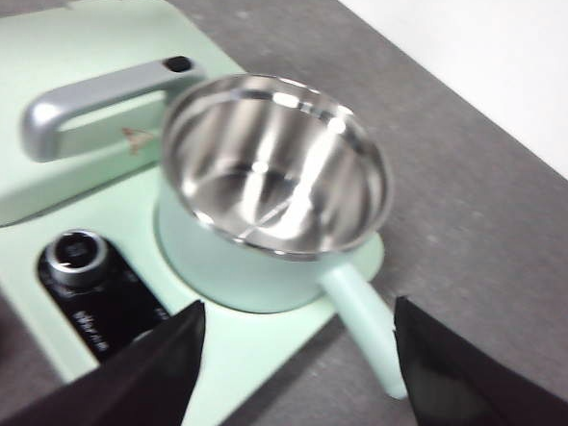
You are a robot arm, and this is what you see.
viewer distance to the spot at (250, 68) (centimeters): 57.1
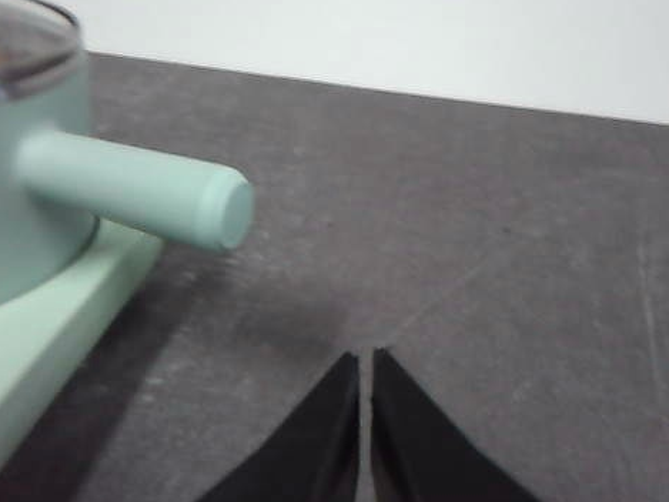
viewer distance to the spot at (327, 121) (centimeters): 61.9
